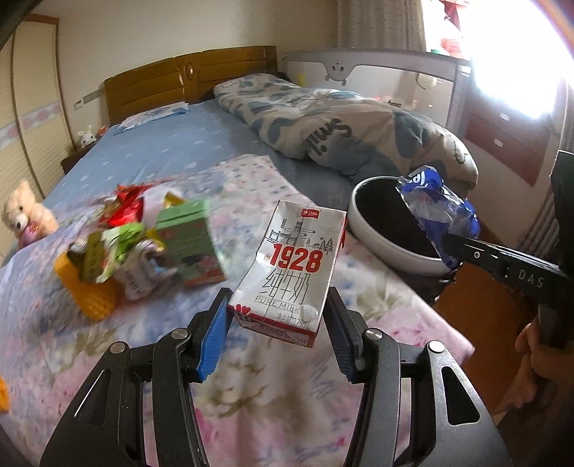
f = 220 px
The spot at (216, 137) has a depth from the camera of 87.6 cm.
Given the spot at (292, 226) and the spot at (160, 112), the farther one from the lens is the spot at (160, 112).
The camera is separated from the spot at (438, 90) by 57.9 cm.
